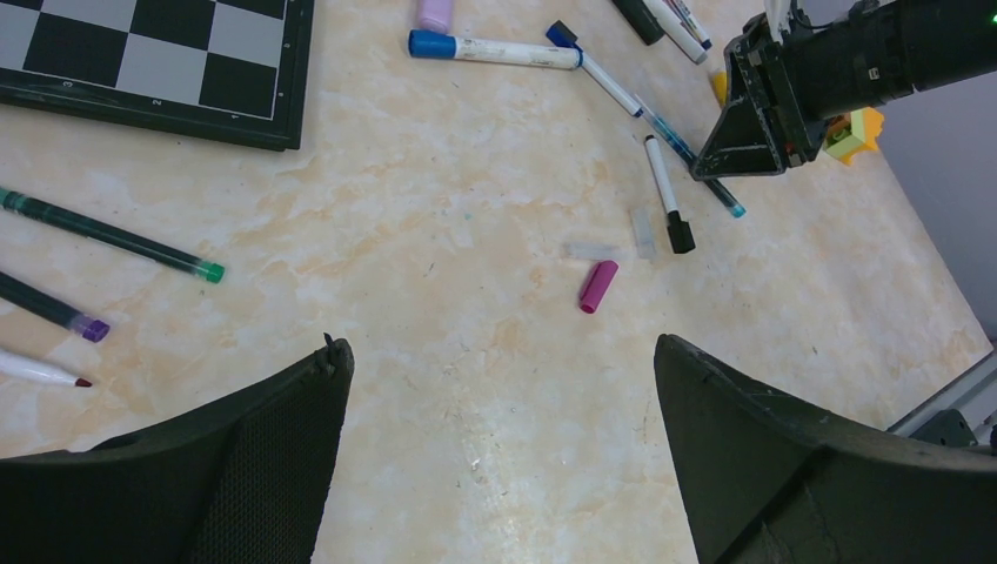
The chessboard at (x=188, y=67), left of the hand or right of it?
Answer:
left
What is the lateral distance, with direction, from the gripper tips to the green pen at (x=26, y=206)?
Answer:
left by 21.8cm
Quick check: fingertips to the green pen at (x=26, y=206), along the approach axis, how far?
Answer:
approx. 9.2cm
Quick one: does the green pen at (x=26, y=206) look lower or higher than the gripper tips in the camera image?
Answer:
higher
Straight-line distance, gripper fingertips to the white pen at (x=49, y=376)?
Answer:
approx. 20.4cm
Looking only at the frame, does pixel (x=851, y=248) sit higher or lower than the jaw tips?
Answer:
higher
